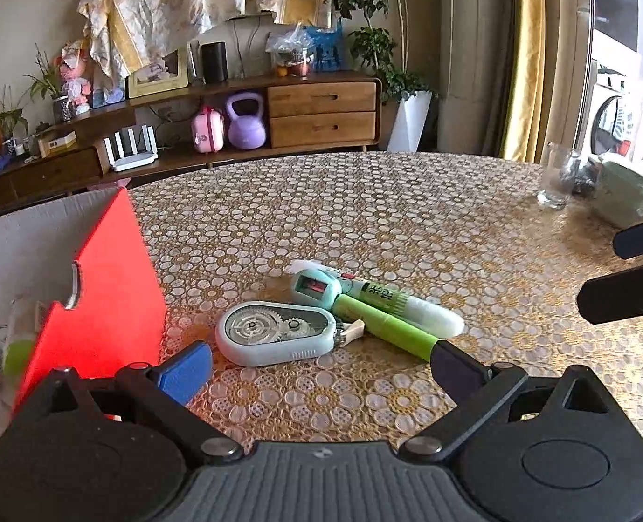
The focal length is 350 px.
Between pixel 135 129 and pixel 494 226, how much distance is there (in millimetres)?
1738

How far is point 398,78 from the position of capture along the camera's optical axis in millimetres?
1488

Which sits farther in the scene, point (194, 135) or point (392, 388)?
point (194, 135)

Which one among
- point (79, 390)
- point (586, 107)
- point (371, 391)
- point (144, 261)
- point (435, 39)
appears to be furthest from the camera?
point (435, 39)

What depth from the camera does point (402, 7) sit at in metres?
1.394

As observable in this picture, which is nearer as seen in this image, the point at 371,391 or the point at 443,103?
the point at 371,391

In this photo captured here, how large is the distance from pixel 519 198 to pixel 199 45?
1.701m

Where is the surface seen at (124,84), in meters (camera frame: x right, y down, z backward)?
(-1.036, -0.925, -1.451)

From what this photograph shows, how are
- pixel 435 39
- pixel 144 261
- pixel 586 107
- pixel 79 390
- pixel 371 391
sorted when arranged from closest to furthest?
pixel 79 390
pixel 371 391
pixel 144 261
pixel 586 107
pixel 435 39

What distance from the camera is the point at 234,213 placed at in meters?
0.394

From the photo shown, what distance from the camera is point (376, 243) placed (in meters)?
0.337

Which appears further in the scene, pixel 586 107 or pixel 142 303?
pixel 586 107

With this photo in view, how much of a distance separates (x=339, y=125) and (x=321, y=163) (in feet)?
3.838

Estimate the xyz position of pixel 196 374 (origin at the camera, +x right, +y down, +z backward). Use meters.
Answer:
(-0.050, 0.046, -0.128)

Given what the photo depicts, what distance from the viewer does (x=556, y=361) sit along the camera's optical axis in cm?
20.9

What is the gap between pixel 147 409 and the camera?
0.074 metres

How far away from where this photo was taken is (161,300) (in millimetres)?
253

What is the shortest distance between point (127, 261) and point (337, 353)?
150 mm

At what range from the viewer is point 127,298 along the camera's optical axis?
187 millimetres

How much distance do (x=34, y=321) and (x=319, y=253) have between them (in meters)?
0.257

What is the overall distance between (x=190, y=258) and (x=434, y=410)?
25.3cm

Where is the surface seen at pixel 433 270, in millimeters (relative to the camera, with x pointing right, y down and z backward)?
(100, 9, -300)

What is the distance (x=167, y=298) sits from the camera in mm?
278
